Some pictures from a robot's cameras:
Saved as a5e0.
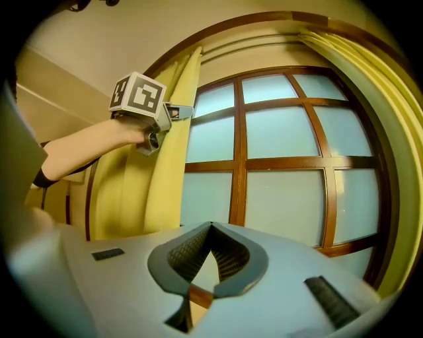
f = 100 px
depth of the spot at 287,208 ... 22.6cm
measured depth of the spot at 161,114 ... 16.1cm
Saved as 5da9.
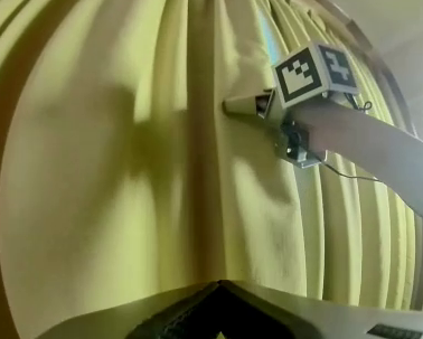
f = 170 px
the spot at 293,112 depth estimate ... 21.3cm
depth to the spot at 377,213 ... 39.1cm
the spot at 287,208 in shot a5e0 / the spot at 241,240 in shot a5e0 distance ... 24.6cm
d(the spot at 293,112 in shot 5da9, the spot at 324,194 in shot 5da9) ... 24.0cm
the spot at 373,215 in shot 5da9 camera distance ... 39.4cm
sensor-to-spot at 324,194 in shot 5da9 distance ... 34.2cm
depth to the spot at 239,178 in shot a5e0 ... 30.8cm
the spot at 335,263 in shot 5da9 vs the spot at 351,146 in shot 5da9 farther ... The spot at 335,263 in shot 5da9
